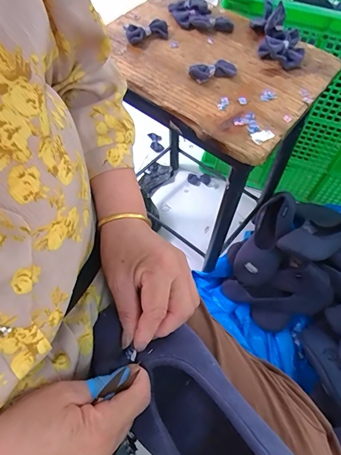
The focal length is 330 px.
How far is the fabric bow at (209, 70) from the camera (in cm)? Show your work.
Endpoints: (189, 75), (235, 66)
Real size ~ 7.5 cm
Size in the image = sqrt((235 - 189)**2 + (75 - 66)**2) = 47 px
Depth = focal length * real size / size in the image = 330 * 7.5 / 47 = 52.7 cm
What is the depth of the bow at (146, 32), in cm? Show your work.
Endpoints: (125, 35), (167, 28)
Real size ~ 7.4 cm
Size in the image = sqrt((167 - 125)**2 + (35 - 28)**2) = 43 px
Depth = focal length * real size / size in the image = 330 * 7.4 / 43 = 56.8 cm
